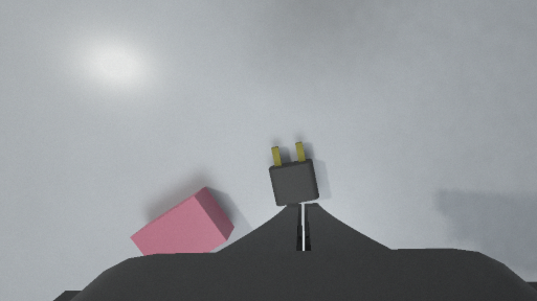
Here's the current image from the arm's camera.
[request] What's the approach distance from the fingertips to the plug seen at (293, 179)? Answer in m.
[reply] Around 0.113 m to go.
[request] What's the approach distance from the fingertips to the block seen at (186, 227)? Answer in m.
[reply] Around 0.103 m to go.
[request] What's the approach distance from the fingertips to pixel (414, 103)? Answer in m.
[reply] Around 0.130 m to go.
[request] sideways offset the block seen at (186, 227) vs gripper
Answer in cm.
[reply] Just about 10.0 cm to the left.
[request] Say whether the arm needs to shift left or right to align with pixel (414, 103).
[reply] right
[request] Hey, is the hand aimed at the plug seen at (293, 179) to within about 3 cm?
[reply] Yes.
